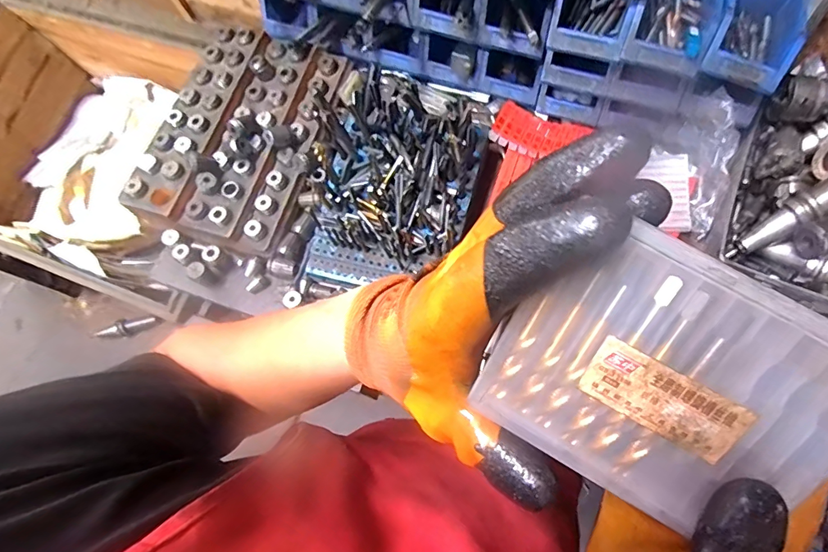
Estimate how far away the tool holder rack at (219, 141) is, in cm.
73.1
